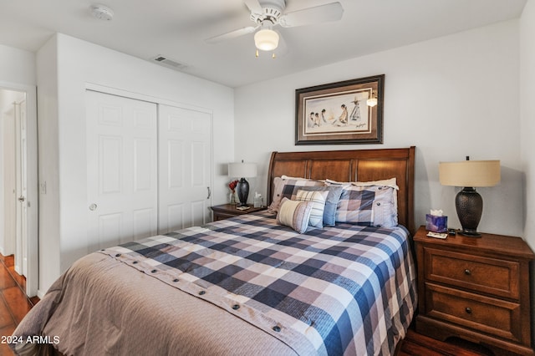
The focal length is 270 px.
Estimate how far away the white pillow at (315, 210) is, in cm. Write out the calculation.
Endpoints: (312, 190), (312, 227)
Real span ≈ 32.8 cm
Span in the image = 227 - 190 = 37 px
Depth = focal length · real span / span in the image = 270 · 32.8 / 37 = 239.4 cm
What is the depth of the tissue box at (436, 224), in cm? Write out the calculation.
Endpoints: (425, 223), (447, 223)
Real span ≈ 18.3 cm
Span in the image = 447 - 425 = 22 px
Depth = focal length · real span / span in the image = 270 · 18.3 / 22 = 224.6 cm
